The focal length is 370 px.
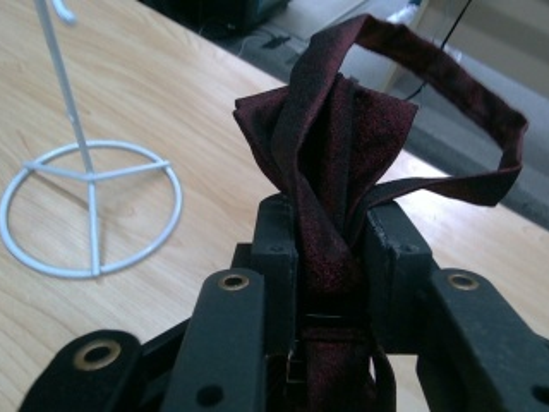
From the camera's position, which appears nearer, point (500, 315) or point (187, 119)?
point (500, 315)

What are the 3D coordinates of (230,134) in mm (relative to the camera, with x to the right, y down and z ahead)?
(-45, -74, 391)

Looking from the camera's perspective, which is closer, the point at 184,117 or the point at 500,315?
the point at 500,315

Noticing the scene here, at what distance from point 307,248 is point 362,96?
3.8 cm

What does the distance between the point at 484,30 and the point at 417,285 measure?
141.2 centimetres

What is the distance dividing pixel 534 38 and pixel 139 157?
132.0 centimetres

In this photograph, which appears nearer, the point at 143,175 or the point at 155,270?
the point at 155,270

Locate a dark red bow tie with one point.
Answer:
(337, 162)

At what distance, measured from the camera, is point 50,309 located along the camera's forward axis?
0.876ft

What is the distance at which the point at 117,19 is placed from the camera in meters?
0.476

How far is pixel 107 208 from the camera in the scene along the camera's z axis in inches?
12.53

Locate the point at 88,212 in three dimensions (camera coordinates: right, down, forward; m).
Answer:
(-0.151, 0.005, 0.313)

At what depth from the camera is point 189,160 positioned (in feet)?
1.191

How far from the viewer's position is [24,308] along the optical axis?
10.43 inches

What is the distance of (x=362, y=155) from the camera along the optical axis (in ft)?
0.299

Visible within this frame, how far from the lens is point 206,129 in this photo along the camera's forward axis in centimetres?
39.0

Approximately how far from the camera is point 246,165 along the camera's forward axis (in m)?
0.370

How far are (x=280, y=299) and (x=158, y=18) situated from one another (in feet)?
1.693
